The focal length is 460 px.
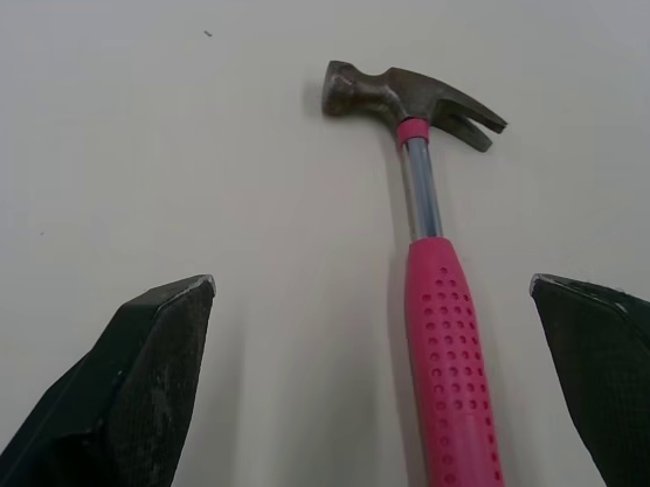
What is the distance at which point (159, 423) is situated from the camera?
0.072 meters

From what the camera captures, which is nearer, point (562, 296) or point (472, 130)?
point (562, 296)

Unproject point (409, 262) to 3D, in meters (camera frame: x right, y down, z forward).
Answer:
(0.029, 0.006, 0.156)

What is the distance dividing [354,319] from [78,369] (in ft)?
0.317

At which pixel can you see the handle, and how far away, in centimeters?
(445,352), 13.6 centimeters

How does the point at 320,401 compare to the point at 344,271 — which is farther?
the point at 344,271

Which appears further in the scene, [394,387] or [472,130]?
[472,130]

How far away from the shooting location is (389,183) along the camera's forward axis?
0.586ft

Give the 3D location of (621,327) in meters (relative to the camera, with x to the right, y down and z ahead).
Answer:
(0.047, 0.013, 0.072)

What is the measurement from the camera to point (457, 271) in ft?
0.492

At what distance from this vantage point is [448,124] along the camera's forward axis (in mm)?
193

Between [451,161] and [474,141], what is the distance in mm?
14

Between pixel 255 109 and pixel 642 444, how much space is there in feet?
0.528

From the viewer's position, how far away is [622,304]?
0.244 ft

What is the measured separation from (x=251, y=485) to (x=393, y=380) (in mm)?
51

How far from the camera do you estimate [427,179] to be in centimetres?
16.8

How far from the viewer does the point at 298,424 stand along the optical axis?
0.436ft

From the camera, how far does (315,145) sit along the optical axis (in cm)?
18.0
